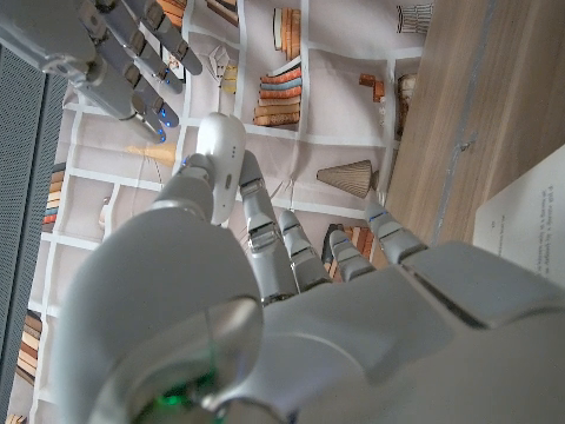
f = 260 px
Query: depth from camera for the spot at pixel (28,405)
Use centimetres. Round it.
Result: About 67 cm.
Query: Which is closer to where the photo was taken from, the spot at pixel (520,185) or the spot at pixel (392,169)?
Result: The spot at pixel (520,185).
Query: How much is the distance from the spot at pixel (312,80) to the spot at pixel (413,32) (centimetres)? Round it.
Result: About 23 cm.
Query: the camera and the spot at pixel (35,226) less than 210 cm apart?
Result: Yes.
Query: How far away from the viewer does the spot at pixel (413,32) sit (centimetres)? Round it.
Result: About 58 cm.
Query: Straight-line distance, the spot at pixel (520,185) to the spot at pixel (35,226) (centimetres)? Round it.
Result: About 181 cm.
Query: Camera distance of the spot at pixel (398,60) (centimetres)? Round it.
Result: About 59 cm.
